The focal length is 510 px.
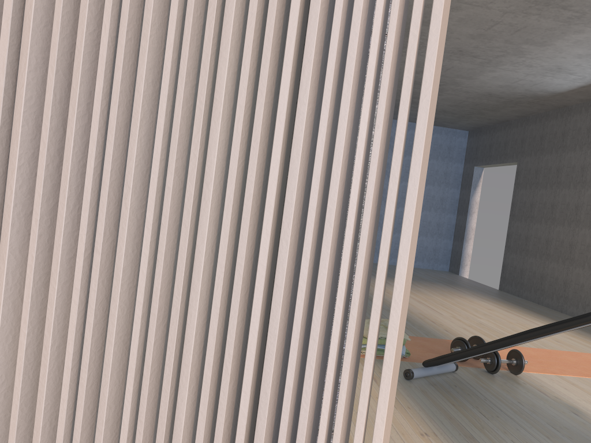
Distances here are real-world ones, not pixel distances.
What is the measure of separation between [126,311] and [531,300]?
7580 millimetres

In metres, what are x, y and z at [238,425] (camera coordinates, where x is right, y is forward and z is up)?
(-0.08, 0.74, -0.30)

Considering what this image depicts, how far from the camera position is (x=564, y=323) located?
99.1 inches

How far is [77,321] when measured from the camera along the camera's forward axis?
70 centimetres

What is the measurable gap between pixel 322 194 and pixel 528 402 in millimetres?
2874

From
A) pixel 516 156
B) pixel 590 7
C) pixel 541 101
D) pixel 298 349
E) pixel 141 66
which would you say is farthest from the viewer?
pixel 516 156

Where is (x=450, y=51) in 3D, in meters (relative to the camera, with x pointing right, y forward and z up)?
(1.62, 5.36, 1.79)

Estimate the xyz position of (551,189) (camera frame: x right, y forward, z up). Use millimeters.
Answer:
(3587, 7172, 449)

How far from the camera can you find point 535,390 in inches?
129

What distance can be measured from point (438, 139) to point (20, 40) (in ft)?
32.2

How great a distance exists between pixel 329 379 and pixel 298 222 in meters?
0.24

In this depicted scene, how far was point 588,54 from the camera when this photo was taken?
4.94 meters

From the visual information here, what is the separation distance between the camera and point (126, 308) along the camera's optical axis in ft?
2.37

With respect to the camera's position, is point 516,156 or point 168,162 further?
point 516,156

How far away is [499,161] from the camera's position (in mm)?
8664

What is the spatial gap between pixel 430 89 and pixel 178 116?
36cm

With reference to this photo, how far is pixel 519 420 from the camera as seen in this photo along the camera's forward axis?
2.73 m

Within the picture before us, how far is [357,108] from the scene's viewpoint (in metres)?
0.77

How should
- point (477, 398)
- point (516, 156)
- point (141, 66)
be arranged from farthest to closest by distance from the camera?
point (516, 156), point (477, 398), point (141, 66)

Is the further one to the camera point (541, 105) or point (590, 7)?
point (541, 105)

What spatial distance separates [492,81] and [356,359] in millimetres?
6262

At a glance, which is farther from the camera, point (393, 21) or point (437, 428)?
point (437, 428)

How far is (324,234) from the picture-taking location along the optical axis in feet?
2.44
